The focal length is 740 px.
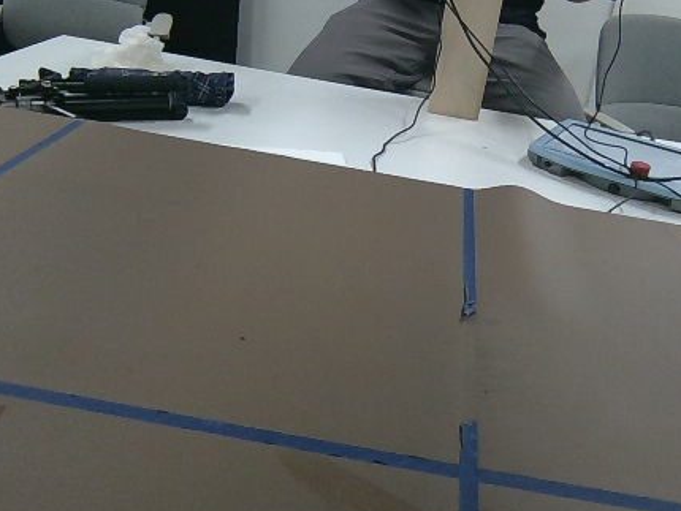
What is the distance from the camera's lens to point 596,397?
45.5 cm

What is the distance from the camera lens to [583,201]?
3.330ft

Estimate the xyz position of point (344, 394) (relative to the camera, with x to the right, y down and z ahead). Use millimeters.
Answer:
(3, 81, 433)

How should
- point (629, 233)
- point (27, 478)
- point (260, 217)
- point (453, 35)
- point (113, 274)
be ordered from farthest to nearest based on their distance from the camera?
point (453, 35) → point (629, 233) → point (260, 217) → point (113, 274) → point (27, 478)

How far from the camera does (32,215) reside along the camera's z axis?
584 mm

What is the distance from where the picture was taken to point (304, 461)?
383mm

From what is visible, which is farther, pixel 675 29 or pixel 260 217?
pixel 675 29

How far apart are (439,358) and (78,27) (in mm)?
2165

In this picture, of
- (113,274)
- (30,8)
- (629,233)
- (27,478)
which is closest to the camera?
(27,478)

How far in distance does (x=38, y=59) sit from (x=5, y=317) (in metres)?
0.961

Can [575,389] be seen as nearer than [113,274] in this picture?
Yes

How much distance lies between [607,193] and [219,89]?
2.021 feet

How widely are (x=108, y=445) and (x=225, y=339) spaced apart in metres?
0.108

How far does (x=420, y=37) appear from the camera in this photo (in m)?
1.548

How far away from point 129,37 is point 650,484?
3.724 feet

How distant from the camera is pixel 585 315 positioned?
54.3 cm

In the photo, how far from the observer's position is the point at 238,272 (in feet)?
1.776

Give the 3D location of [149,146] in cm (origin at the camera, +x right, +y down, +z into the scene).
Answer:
(-18.7, -10.8, 73.7)

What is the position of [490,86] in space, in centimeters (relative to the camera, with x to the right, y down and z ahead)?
(30.8, -34.9, 148.7)

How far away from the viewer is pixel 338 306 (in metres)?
0.517

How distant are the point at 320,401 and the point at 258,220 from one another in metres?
0.231

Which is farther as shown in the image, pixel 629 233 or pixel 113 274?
pixel 629 233

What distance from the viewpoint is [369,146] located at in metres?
1.119
